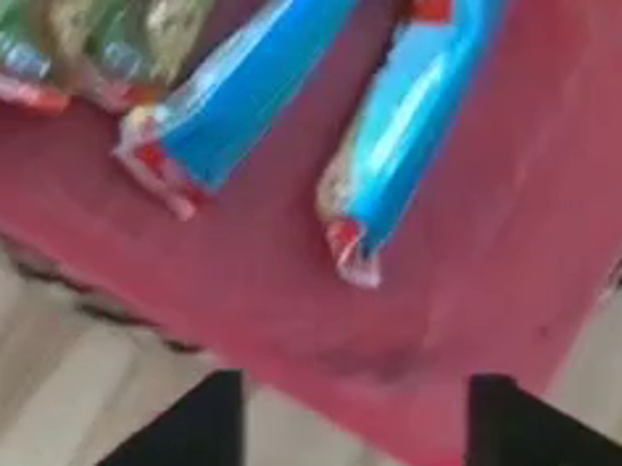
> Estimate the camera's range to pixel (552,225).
Roughly 0.283 m
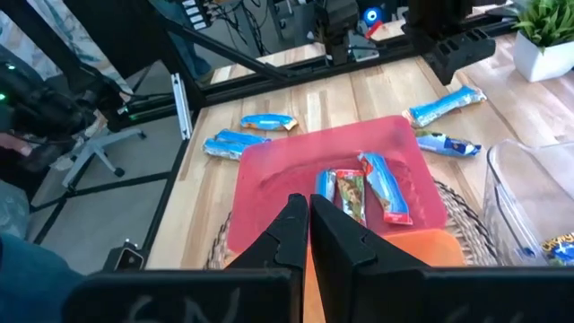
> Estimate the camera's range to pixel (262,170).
Roughly 0.498 m
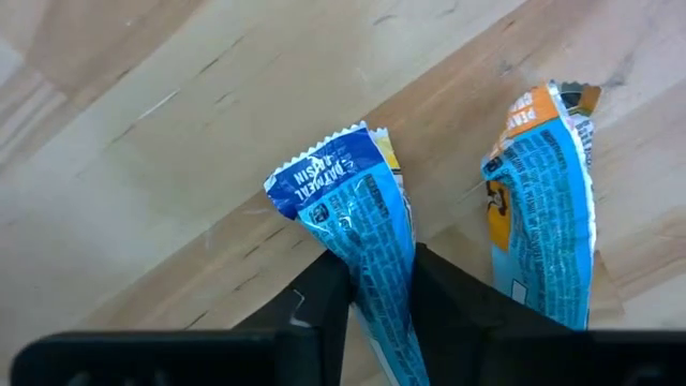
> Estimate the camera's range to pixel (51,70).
Roughly 0.081 m
